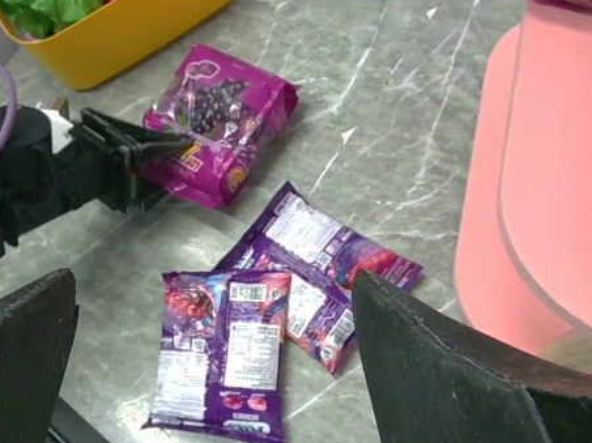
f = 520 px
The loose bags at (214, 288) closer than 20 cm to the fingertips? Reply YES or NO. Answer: NO.
